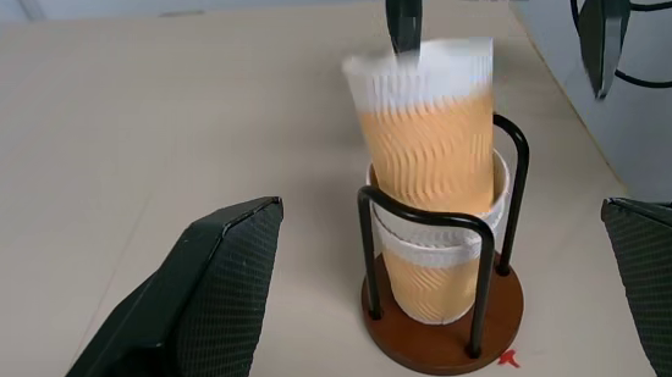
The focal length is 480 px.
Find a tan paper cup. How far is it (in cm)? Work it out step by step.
Position in the image: (424, 105)
Edges: (362, 129), (493, 126)
Apparent size = √((493 − 362)² + (129 − 126)²) = 131 px
Actual size ≈ 6.2 cm
Distance = focal length × actual size / apparent size = 480 × 6.2 / 131 = 22.7 cm
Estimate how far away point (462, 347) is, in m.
0.291
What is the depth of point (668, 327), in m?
0.079
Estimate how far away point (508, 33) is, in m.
0.604
